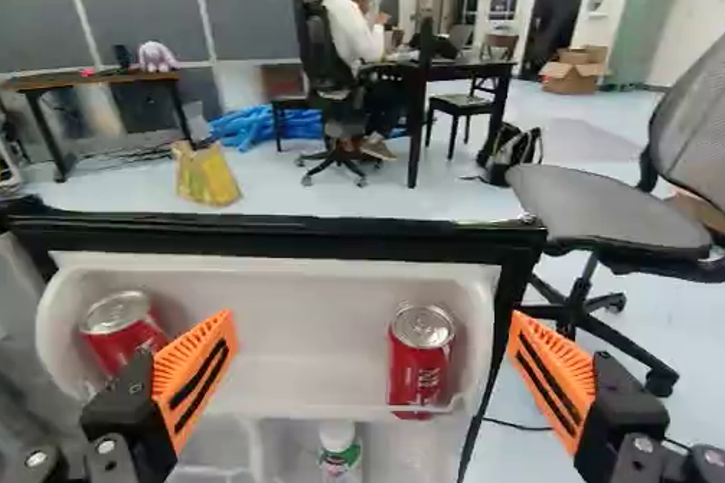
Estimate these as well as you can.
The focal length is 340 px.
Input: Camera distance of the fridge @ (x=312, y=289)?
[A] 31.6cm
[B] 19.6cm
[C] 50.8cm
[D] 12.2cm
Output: A
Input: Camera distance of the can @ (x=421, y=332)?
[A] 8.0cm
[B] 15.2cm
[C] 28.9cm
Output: C
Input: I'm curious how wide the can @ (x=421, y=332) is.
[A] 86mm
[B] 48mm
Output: B
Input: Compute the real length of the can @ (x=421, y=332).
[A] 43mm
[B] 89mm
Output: B
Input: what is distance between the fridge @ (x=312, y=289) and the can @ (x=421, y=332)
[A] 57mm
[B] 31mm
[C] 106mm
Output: C
